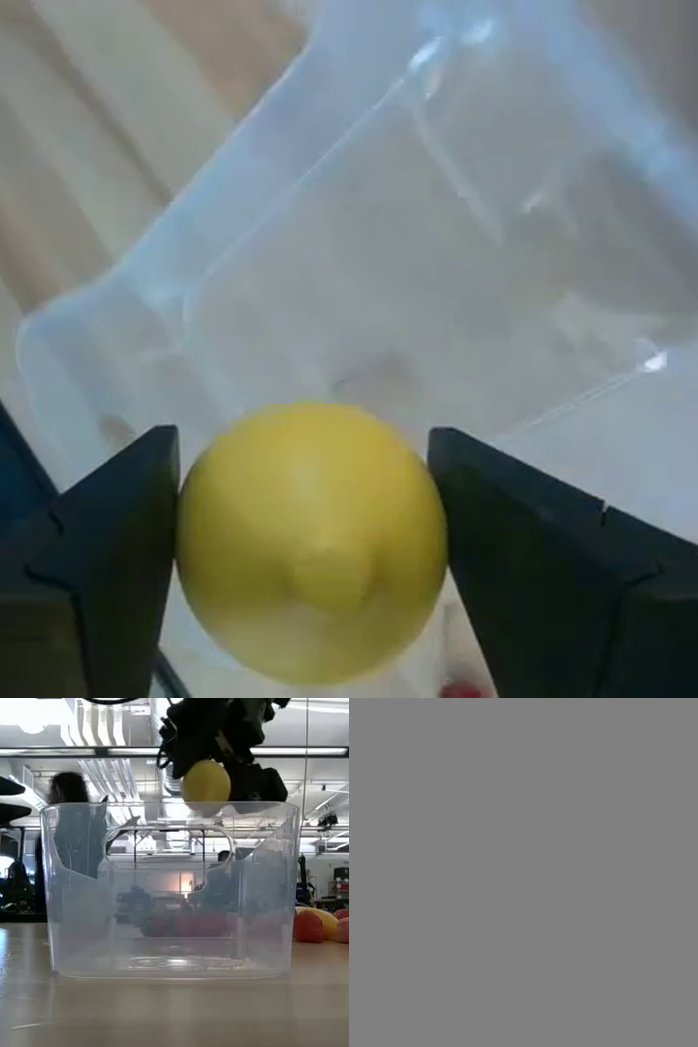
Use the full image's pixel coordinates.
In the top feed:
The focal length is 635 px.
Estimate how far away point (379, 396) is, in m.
0.245
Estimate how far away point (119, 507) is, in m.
0.074
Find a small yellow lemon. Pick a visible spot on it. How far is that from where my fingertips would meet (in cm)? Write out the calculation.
Where the fingertips would meet: at (324, 455), depth ≈ 10.9 cm
Small yellow lemon: at (313, 539), depth ≈ 8.3 cm
Forward = object depth - fingertip depth = 8.3 - 10.9 = -2.6 cm
Right of the fingertips ≈ -0.4 cm
Down from the fingertips ≈ 0.7 cm
Distance = sqrt(forward^2 + right^2 + down^2) = sqrt((-2.6)^2 + (-0.4)^2 + 0.7^2) = 2.7 cm
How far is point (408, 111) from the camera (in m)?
0.211
